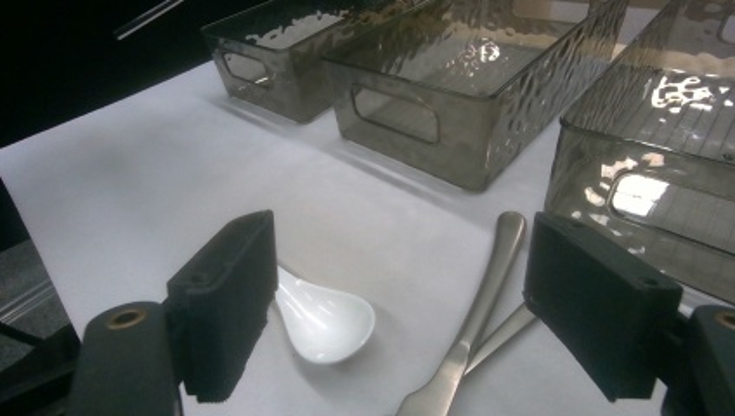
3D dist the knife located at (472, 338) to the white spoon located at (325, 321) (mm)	81
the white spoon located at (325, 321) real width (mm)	42
